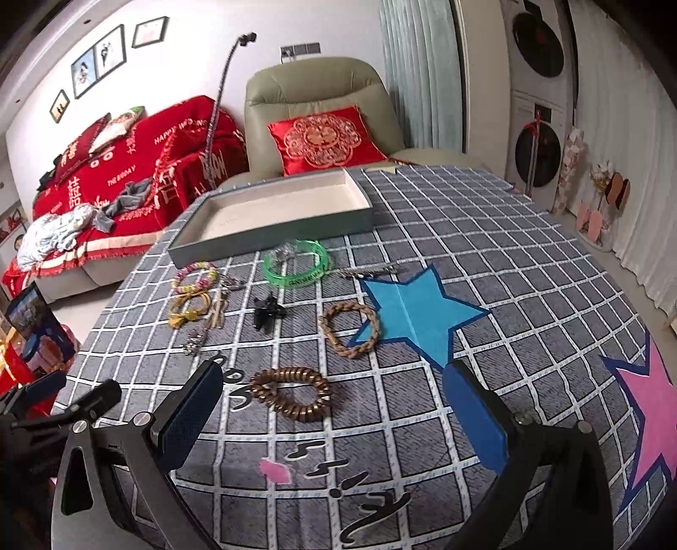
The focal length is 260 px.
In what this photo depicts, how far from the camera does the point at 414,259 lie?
0.931 ft

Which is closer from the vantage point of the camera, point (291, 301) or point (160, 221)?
point (291, 301)

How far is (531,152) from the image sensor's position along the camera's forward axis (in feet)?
3.373

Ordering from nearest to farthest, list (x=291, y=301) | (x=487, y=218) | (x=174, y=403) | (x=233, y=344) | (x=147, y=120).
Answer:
(x=174, y=403) → (x=233, y=344) → (x=291, y=301) → (x=487, y=218) → (x=147, y=120)

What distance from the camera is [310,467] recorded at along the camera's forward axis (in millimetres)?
136

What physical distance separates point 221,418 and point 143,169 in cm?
181.3

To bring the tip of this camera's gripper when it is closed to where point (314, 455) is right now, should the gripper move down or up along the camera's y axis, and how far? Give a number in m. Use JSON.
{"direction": "down", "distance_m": 0.071}

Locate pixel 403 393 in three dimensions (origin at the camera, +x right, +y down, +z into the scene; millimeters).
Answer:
(51, 74, 170)

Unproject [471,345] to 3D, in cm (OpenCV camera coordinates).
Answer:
(11.6, 4.7, 18.9)

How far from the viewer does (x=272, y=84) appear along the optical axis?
97.0 cm

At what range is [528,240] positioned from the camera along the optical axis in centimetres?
29.3

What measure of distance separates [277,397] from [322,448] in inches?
1.85

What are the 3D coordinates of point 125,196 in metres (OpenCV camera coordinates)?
(-1.049, -0.467, 0.952)

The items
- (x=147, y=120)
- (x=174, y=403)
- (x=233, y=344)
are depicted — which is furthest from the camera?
(x=147, y=120)

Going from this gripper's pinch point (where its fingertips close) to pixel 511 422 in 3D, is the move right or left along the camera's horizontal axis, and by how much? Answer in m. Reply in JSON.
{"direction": "right", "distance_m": 0.055}

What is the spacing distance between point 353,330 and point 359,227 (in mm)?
161

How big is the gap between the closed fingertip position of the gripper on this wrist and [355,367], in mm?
69

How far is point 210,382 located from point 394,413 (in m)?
0.123

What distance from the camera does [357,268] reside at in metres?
0.282

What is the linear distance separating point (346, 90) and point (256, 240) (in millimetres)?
1185

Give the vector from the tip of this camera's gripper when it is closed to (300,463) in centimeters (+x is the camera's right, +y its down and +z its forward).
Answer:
(-2.1, 7.5, 1.0)

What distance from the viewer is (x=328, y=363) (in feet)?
0.645

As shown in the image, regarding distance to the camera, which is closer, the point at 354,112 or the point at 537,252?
the point at 537,252

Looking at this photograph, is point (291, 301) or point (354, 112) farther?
point (354, 112)

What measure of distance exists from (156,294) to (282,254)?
186 millimetres

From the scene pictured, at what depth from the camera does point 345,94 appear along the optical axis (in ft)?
3.415

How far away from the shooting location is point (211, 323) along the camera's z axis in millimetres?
244
